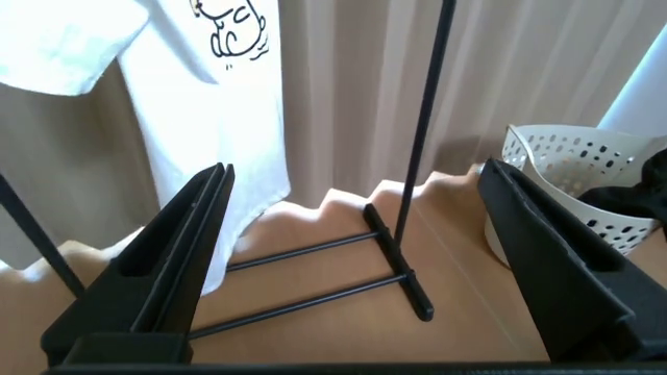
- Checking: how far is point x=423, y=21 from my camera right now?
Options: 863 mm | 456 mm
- 863 mm
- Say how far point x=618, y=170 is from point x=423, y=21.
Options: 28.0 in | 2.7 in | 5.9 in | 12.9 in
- 28.0 in
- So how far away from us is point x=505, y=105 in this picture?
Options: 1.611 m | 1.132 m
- 1.132 m
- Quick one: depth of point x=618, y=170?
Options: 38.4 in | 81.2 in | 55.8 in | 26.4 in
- 38.4 in
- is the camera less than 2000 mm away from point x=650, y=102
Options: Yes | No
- Yes
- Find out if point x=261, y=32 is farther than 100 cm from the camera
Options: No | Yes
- No
